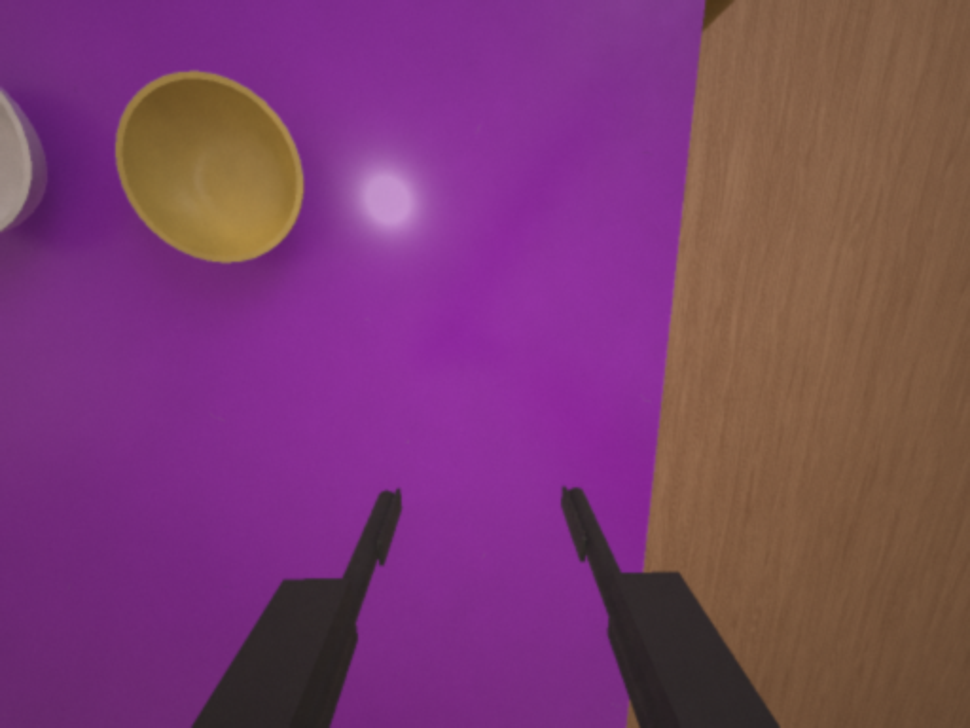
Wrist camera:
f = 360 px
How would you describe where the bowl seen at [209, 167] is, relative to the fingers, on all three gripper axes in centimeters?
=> left: 15.2 centimetres, up: 14.1 centimetres, forward: 10.3 centimetres
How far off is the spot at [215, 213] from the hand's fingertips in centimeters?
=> 21.8 centimetres
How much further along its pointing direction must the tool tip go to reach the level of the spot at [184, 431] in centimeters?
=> 9.9 centimetres
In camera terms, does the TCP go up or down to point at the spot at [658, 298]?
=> up
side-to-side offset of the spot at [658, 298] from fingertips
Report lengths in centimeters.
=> right: 12.2 centimetres
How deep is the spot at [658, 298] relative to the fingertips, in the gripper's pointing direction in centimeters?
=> 12.6 centimetres
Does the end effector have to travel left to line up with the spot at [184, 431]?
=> yep
